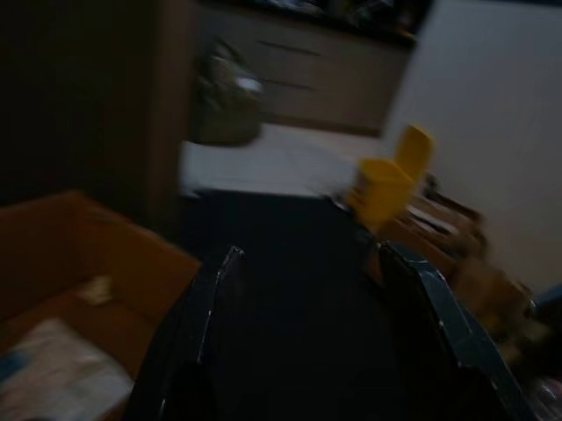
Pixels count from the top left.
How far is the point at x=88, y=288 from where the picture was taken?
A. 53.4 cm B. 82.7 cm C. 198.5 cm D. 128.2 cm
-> A.
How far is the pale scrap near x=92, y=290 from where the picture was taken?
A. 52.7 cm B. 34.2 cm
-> A.
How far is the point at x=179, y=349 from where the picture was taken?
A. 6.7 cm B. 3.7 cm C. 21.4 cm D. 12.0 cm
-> A.
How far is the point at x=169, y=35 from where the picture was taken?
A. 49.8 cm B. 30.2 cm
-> A.
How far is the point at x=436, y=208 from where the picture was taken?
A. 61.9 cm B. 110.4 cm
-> B.
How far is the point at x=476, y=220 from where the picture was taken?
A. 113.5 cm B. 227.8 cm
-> A.
